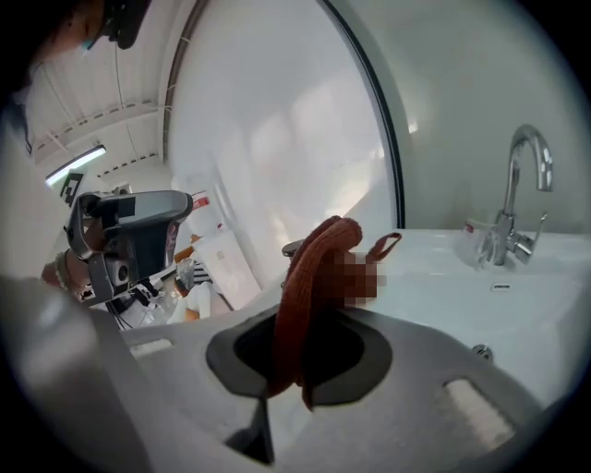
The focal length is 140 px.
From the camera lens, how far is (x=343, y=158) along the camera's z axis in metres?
0.350

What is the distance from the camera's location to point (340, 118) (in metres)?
0.300

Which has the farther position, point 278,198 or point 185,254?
point 185,254

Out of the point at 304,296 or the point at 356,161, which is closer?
the point at 304,296

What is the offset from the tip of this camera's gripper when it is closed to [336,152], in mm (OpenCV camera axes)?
(116, -277, 247)

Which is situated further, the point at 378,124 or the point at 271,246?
the point at 271,246

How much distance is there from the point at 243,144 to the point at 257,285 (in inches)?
41.49

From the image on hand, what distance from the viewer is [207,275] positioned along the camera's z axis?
1255 millimetres

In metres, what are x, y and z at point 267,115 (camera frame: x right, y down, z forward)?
(-0.114, -0.438, 0.428)

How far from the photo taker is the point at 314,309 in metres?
0.088

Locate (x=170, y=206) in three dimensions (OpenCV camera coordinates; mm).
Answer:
(-124, -25, 106)

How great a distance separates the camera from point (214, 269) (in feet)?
2.898

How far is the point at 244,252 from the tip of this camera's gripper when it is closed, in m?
1.050

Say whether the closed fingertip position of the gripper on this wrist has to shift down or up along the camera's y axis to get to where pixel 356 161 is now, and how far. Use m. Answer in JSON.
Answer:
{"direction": "up", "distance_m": 0.242}

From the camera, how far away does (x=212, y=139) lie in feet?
2.425

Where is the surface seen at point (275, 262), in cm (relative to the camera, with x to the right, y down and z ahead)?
(-13.9, 19.3, 85.8)

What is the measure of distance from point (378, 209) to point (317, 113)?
0.326m

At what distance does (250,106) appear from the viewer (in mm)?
451

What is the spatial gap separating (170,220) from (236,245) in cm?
96.6

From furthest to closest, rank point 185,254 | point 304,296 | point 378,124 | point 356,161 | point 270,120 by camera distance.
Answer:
point 185,254 → point 270,120 → point 356,161 → point 378,124 → point 304,296

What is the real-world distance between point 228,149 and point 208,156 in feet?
1.219

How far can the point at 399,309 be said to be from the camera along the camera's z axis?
19.9 centimetres

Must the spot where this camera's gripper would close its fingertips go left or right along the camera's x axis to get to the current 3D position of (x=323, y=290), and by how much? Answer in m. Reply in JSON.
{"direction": "right", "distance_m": 0.025}

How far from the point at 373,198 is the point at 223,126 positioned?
85.3 cm

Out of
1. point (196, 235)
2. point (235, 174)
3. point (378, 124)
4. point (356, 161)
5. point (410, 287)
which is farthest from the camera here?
point (196, 235)

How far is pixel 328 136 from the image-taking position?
1.128ft

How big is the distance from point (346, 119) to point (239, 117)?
0.521 m
